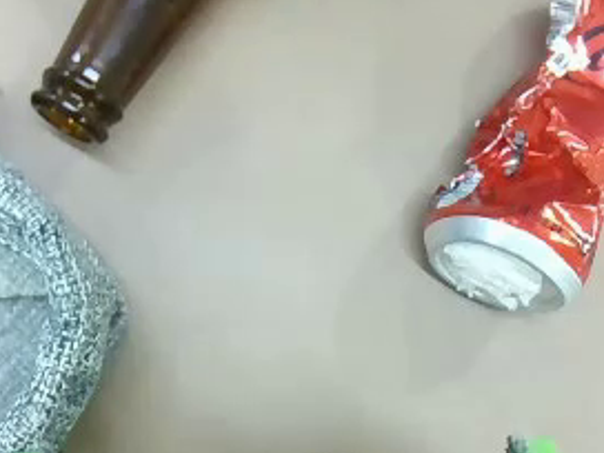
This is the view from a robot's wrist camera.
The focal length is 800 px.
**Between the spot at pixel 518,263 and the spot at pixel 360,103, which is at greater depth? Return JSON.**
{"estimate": "spot at pixel 360,103"}

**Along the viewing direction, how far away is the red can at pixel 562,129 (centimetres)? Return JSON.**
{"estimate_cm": 25.4}

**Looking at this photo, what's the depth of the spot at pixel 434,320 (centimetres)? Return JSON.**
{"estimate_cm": 27.4}

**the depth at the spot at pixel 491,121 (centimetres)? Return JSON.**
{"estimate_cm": 27.1}

